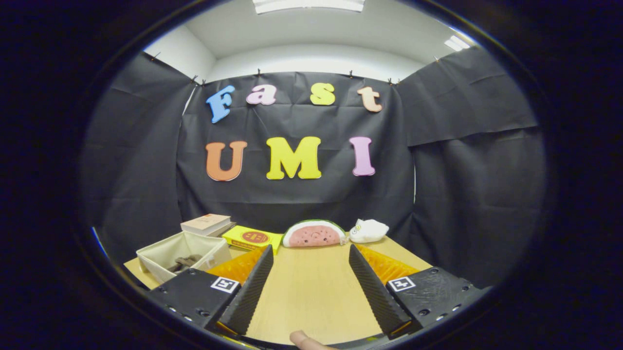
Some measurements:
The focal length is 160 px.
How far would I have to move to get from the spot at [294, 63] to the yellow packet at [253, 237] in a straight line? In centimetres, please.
Roughly 165.0 centimeters.
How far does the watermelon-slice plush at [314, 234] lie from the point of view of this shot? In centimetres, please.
Roughly 66.4 centimeters.
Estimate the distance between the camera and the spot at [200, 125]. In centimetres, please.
Roughly 99.4 centimeters.
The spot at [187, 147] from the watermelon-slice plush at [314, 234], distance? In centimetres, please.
Roughly 121.8 centimeters.
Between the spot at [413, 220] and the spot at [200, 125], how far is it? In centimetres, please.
Roughly 195.1 centimeters.
